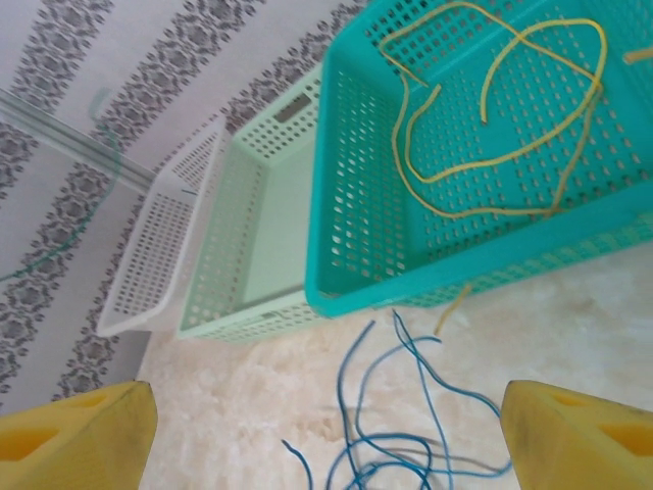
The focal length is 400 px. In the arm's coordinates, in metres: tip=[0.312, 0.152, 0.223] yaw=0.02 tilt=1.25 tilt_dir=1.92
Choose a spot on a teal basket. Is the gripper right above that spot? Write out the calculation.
Teal basket: pixel (337, 204)
Going straight down, the gripper lands at: (606, 486)
Gap right in the picture ≈ -0.099 m
Gap up in the picture ≈ 0.210 m
Picture right, in the arm's axes = (cos(yaw), sin(yaw)) = (cos(0.02), sin(0.02)) = (1.000, 0.020)
Picture up, in the arm's axes = (-sin(yaw), cos(yaw)) = (-0.020, 1.000)
Move = gap right × picture right + gap up × picture up = -0.099 × (1.000, 0.020) + 0.210 × (-0.020, 1.000) = (-0.103, 0.208) m
Target = tip + move = (0.312, 0.152) + (-0.103, 0.208) = (0.209, 0.360) m
Length of the move = √((-0.103)² + 0.208²) = 0.232 m
Lined up (within 0.02 m)? 0.232 ≥ 0.02, so no
